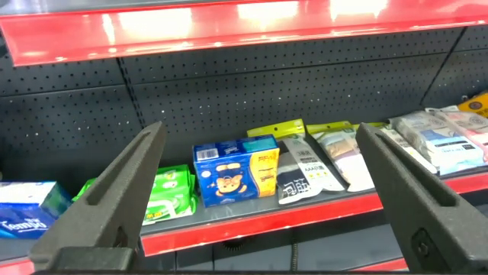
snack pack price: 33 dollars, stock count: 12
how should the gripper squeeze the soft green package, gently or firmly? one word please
gently
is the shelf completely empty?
no, it isn't
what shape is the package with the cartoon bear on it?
it's a boxy, rectangular shape.
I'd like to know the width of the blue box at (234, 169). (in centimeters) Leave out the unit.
15.5
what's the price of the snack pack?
33 dollars
